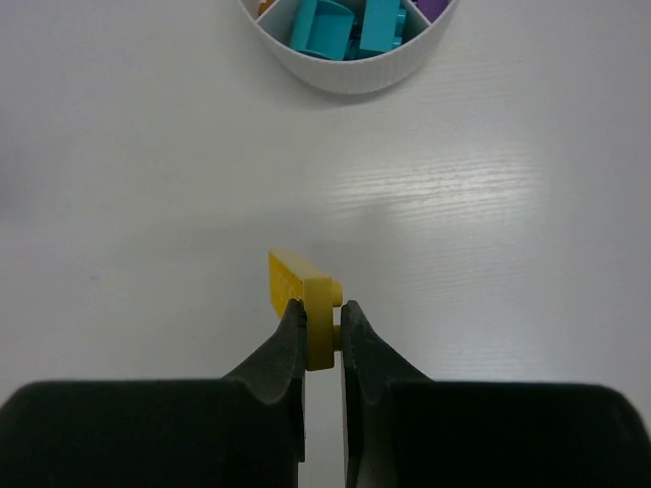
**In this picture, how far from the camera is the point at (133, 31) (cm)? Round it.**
About 34 centimetres from the camera.

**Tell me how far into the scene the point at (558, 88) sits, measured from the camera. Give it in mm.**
About 306 millimetres.

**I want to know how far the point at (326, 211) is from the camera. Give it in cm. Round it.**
33 centimetres.

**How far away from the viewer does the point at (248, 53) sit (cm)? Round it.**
I'd estimate 33 centimetres.

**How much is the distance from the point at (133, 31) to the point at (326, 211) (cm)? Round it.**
Best guess: 23 centimetres.

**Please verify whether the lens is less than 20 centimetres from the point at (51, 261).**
No.

